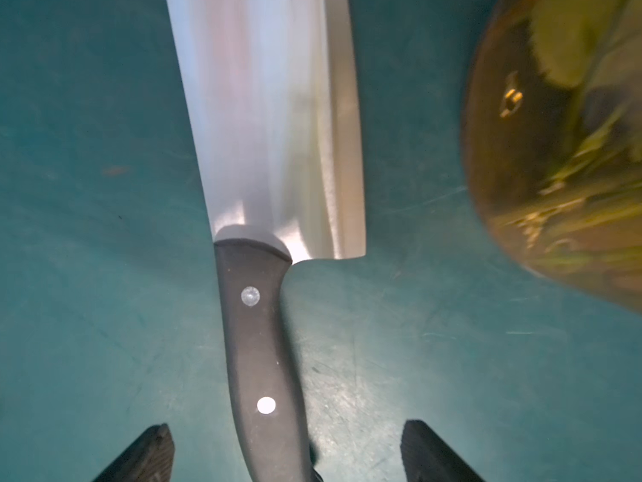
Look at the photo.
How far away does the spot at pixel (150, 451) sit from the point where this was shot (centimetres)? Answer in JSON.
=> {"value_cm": 6.9}
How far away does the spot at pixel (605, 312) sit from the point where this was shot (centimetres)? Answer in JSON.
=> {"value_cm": 15.4}
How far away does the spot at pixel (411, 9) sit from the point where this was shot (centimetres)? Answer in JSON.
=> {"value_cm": 12.2}
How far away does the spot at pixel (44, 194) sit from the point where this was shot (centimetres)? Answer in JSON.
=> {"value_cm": 11.7}
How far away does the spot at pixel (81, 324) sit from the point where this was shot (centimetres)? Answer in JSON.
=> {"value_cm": 12.8}
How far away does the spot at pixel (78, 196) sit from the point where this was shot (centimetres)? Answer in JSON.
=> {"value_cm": 11.9}
